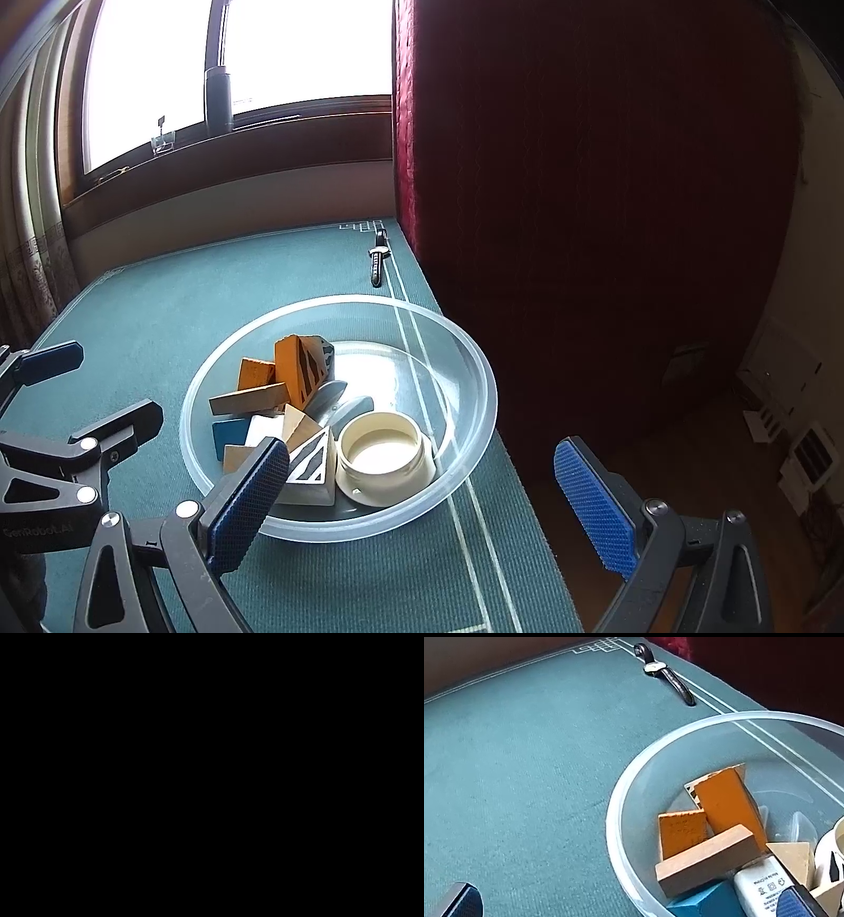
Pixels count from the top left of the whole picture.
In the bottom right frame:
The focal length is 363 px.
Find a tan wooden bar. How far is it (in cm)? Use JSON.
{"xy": [706, 867], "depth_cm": 19.5}
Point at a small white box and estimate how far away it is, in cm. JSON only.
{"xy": [762, 894], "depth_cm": 18.1}
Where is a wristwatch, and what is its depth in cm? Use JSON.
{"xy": [664, 673], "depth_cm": 43.0}
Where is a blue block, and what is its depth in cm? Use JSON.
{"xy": [706, 912], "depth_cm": 18.2}
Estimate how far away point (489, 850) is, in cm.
26.5
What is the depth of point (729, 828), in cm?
21.7
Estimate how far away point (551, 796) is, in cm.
30.6
